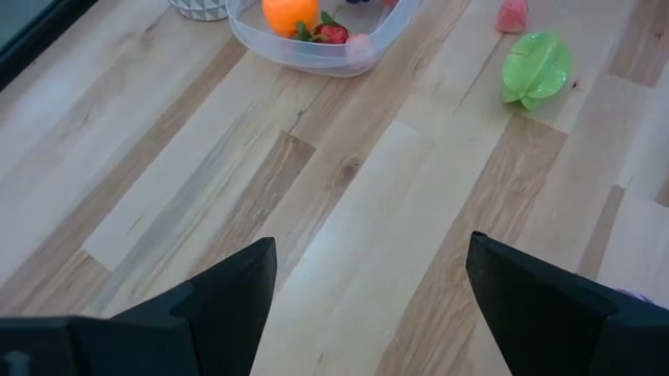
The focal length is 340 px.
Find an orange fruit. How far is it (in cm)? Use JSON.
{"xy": [286, 17], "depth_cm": 30.5}
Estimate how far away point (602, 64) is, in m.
0.301
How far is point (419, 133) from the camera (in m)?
0.298
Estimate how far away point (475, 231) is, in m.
0.261
